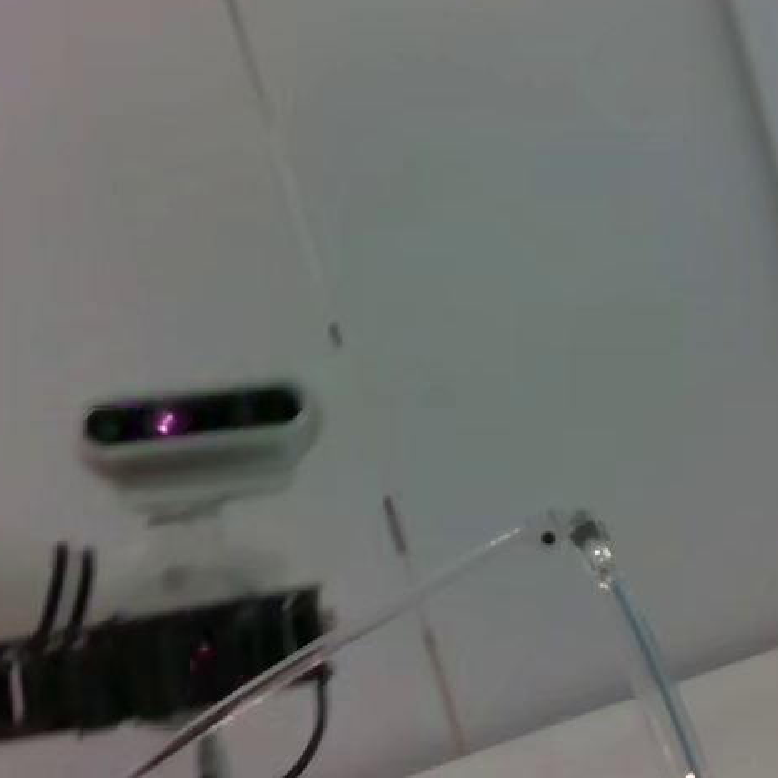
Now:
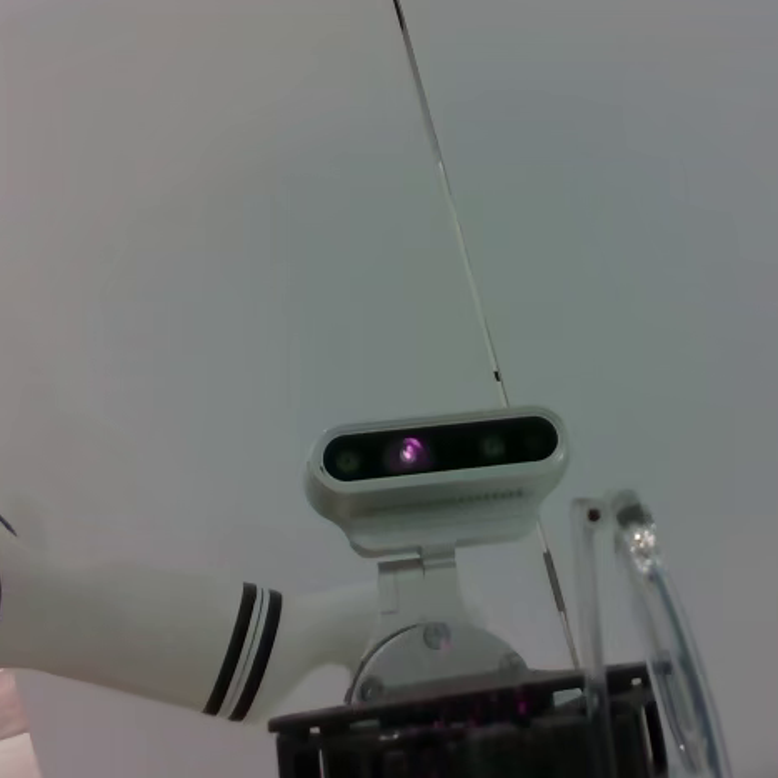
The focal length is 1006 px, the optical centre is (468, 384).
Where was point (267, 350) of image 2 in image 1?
[90, 311]
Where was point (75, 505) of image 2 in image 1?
out of view
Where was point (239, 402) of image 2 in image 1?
[61, 363]
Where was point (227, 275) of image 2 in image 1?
[45, 235]
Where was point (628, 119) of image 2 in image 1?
[446, 86]
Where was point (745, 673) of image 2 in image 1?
[557, 604]
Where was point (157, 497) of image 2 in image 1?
out of view
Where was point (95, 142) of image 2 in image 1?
out of view
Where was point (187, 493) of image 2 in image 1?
[10, 455]
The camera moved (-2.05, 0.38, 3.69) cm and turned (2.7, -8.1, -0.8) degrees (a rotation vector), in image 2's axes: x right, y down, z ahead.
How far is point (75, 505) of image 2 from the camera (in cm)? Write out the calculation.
Match in image 1: out of view, so can't triangulate
Depth by eye ≈ 71.7 cm
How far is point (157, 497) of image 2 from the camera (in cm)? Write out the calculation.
Match in image 1: out of view, so can't triangulate
Depth by eye ≈ 71.8 cm
